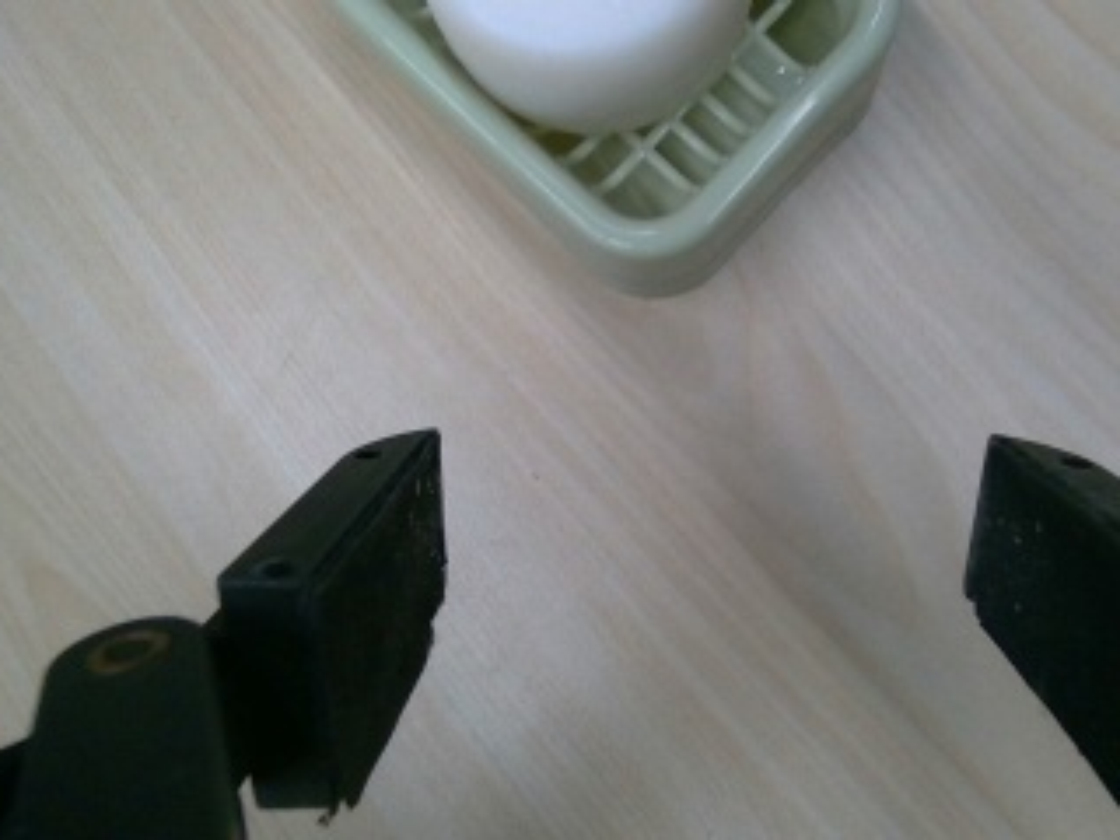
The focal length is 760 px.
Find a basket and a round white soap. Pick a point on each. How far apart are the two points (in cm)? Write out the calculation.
Basket: pixel (652, 197), depth: about 16.9 cm
Round white soap: pixel (593, 64), depth: about 13.5 cm
Offset in the image plane: about 1.8 cm
Depth offset = 16.9 - 13.5 = 3.4 cm
Straight-line distance = sqrt(offset in the image plane^2 + depth offset^2) = sqrt(1.8^2 + 3.4^2) = 3.8 cm
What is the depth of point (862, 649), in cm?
17.9
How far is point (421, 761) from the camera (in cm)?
18.7
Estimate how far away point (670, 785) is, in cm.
18.2
